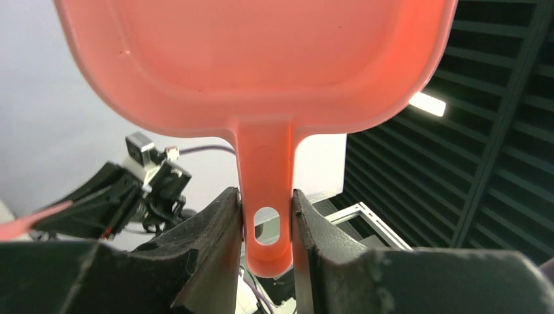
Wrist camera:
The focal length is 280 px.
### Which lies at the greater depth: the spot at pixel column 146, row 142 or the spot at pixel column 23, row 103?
The spot at pixel column 23, row 103

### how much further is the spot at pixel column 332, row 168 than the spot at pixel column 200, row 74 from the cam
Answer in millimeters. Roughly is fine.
929mm

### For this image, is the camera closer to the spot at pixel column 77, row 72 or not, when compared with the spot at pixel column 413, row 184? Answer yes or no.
Yes

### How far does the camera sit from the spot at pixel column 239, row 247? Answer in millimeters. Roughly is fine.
131mm

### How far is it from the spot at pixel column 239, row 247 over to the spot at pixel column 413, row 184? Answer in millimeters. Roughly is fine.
2613mm

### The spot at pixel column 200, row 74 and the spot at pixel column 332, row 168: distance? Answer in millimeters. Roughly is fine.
965mm

